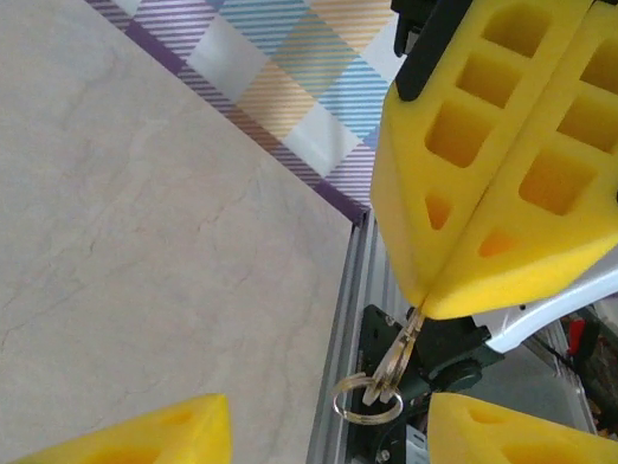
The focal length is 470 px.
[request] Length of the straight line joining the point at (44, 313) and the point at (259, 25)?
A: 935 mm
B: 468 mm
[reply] B
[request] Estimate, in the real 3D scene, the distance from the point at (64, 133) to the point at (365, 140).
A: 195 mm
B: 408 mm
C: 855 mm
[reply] B
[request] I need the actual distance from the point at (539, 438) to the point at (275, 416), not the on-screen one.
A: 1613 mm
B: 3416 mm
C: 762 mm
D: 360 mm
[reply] D
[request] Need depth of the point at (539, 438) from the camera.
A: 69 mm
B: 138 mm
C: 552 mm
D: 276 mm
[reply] A
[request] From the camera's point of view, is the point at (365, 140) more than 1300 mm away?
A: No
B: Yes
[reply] A
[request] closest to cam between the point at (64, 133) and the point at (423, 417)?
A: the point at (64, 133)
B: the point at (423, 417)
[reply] A
